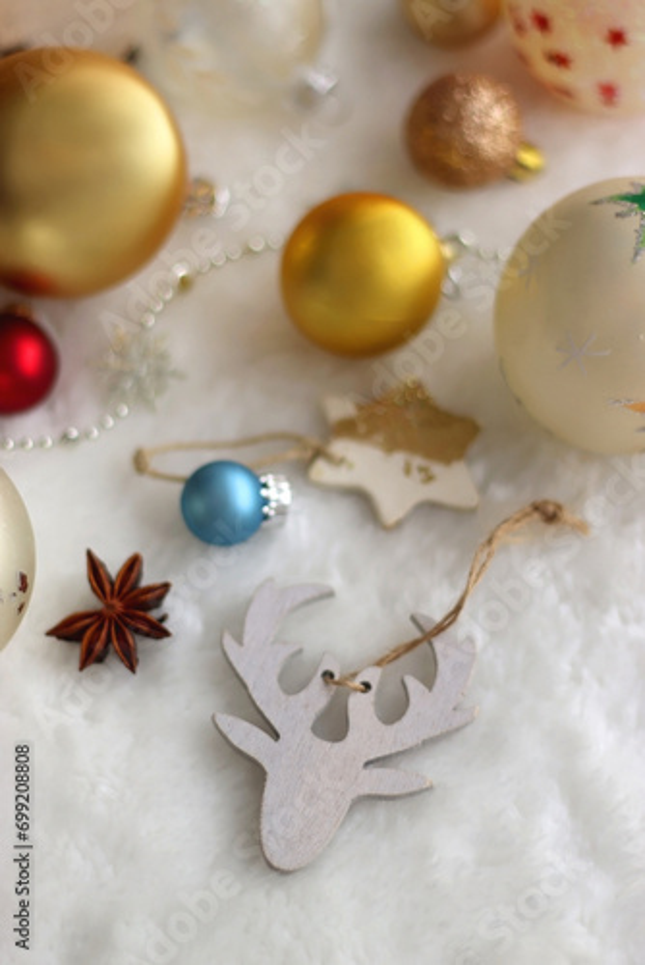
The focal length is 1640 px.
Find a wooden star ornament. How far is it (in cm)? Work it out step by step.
Location: (398, 452)
Edge pixels: (331, 439), (468, 469)
Apparent size = √((468 - 331)² + (469 - 439)²) = 140 px
True size ≈ 3.4 cm
Depth = focal length · true size / apparent size = 1640 · 3.4 / 140 = 39.8 cm
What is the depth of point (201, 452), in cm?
39.6
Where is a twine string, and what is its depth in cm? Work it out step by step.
Location: (474, 578)
Edge pixels: (348, 688), (559, 502)
Apparent size = √((559 - 348)² + (688 - 502)²) = 281 px
True size ≈ 6.4 cm
Depth = focal length · true size / apparent size = 1640 · 6.4 / 281 = 37.4 cm
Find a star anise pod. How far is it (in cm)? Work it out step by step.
Location: (114, 614)
Edge pixels: (80, 668), (141, 558)
Apparent size = √((141 - 80)² + (668 - 558)²) = 126 px
True size ≈ 2.8 cm
Depth = focal length · true size / apparent size = 1640 · 2.8 / 126 = 36.4 cm
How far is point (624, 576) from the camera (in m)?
0.38
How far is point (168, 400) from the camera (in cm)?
40.3
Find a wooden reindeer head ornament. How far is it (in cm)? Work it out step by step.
Location: (367, 742)
Edge pixels: (263, 850), (545, 502)
Apparent size = √((545 - 263)² + (850 - 502)²) = 448 px
True size ≈ 9.7 cm
Depth = focal length · true size / apparent size = 1640 · 9.7 / 448 = 35.5 cm
